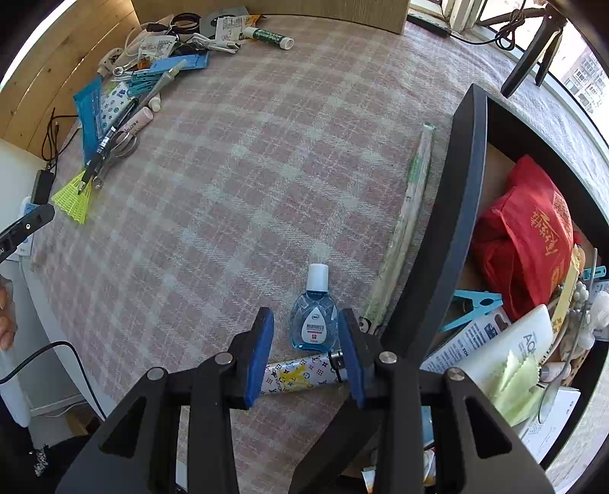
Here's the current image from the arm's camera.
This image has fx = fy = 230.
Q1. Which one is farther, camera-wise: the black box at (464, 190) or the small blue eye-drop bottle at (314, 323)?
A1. the small blue eye-drop bottle

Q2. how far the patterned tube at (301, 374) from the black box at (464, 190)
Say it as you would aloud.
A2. fifteen centimetres

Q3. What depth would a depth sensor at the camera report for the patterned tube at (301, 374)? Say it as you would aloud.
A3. fourteen centimetres

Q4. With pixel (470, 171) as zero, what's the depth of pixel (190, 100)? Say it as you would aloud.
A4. nine centimetres

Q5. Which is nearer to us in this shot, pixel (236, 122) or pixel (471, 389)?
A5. pixel (471, 389)

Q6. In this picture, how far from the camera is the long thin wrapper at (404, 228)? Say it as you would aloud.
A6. fifteen centimetres

